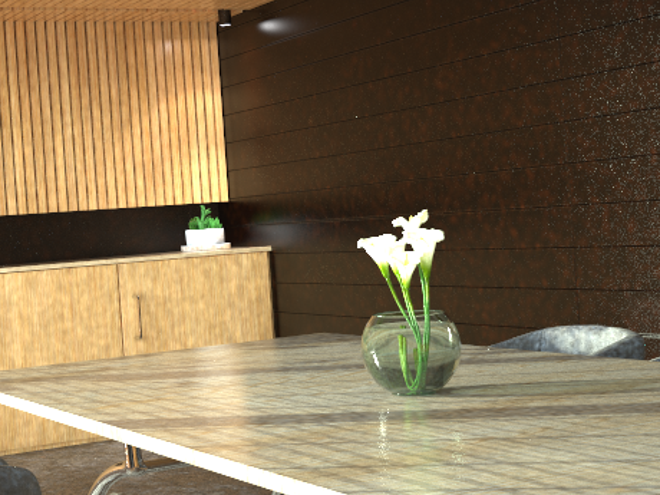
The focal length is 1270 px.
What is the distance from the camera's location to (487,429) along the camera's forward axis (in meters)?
3.18

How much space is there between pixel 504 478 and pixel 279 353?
8.67ft

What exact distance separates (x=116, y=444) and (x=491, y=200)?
3158 mm

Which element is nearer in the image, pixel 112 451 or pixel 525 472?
pixel 525 472

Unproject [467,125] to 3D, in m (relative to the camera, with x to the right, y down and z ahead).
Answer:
(0.78, -0.71, 7.53)

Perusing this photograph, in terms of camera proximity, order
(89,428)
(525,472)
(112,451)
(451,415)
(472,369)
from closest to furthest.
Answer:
(525,472), (451,415), (89,428), (472,369), (112,451)

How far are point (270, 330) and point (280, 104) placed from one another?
5.56ft

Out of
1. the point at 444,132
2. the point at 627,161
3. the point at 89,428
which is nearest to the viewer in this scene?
the point at 89,428

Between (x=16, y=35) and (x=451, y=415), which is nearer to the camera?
(x=451, y=415)

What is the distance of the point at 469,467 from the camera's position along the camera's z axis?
274cm

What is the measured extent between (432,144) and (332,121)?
1.12 meters

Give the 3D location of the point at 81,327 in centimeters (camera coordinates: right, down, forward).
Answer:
(-173, 56, 875)

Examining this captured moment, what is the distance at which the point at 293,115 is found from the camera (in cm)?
915

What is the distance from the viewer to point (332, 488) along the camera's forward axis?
2592mm

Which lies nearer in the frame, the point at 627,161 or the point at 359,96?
the point at 627,161

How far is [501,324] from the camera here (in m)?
7.41

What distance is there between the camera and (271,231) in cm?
954

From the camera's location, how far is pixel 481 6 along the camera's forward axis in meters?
7.34

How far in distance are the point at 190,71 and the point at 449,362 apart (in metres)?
6.53

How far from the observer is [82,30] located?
942 cm

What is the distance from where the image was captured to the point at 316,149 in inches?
351

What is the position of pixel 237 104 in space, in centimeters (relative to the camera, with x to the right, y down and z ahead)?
(-72, -111, 985)

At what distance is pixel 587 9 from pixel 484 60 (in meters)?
0.84
